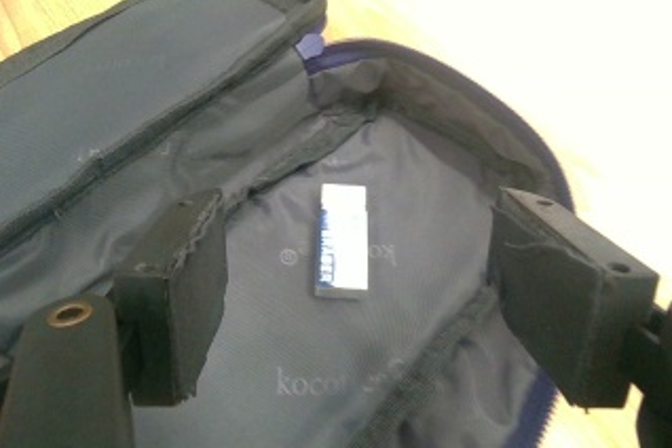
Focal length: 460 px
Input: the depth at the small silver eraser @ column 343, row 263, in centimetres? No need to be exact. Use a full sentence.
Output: The distance between the lens and the small silver eraser @ column 343, row 263 is 16 centimetres.
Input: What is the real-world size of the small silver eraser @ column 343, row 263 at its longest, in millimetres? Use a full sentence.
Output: The longest side of the small silver eraser @ column 343, row 263 is approximately 44 millimetres.
